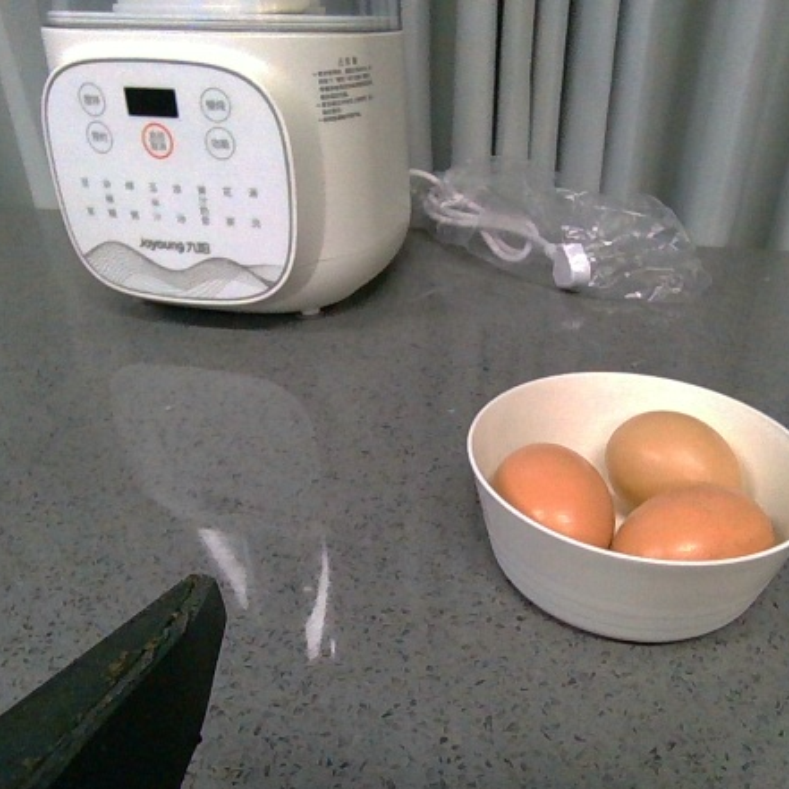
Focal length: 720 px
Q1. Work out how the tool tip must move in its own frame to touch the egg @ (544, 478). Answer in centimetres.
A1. 2.6 cm right, then 6.1 cm down, then 12.3 cm forward.

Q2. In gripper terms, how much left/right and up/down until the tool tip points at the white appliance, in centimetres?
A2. 12.1 cm left, then 2.1 cm up.

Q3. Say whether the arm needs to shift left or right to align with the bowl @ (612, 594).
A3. Right.

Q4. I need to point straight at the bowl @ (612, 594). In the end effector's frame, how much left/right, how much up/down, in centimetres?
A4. 4.2 cm right, then 7.4 cm down.

